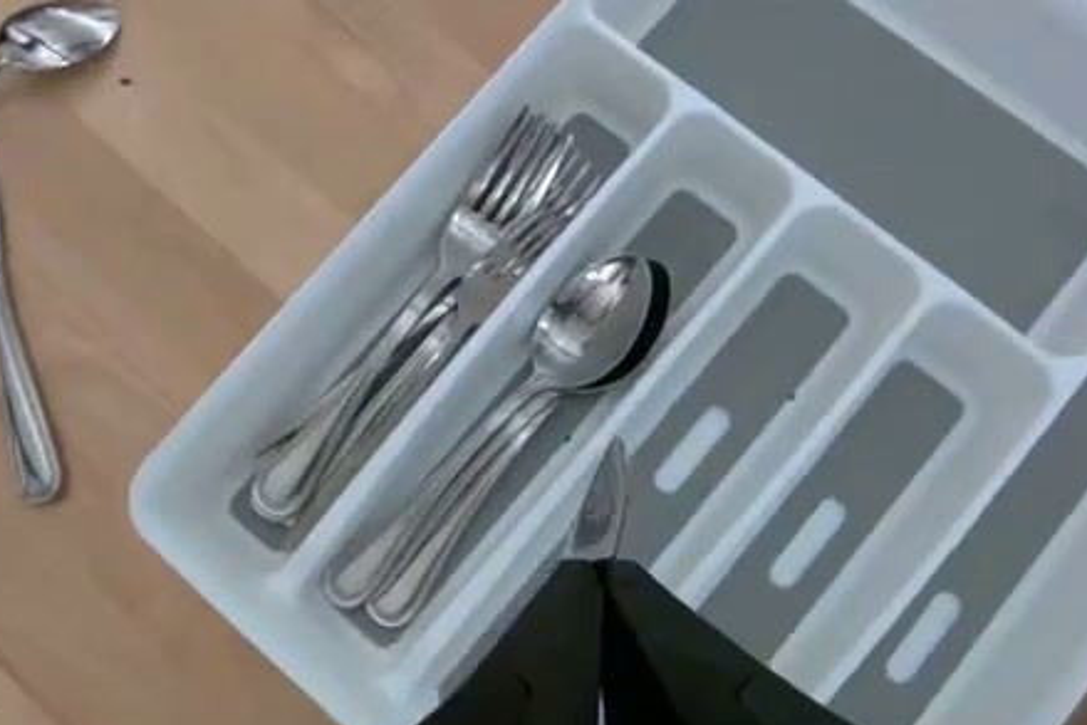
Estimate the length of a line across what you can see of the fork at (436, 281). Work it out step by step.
Physical size ≈ 19.7 cm
Edge pixels: (259, 514), (556, 124)
Size in pixels = √((556 - 259)² + (514 - 124)²) = 490 px
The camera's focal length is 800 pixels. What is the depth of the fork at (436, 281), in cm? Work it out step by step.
Distance from the camera = focal length · physical size / size in pixels = 800 · 19.7 / 490 = 32.2 cm
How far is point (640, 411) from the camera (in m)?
0.305
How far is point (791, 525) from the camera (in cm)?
32.2
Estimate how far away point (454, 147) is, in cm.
30.8
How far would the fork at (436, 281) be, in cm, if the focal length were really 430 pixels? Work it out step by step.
Distance from the camera = focal length · physical size / size in pixels = 430 · 19.7 / 490 = 17.3 cm
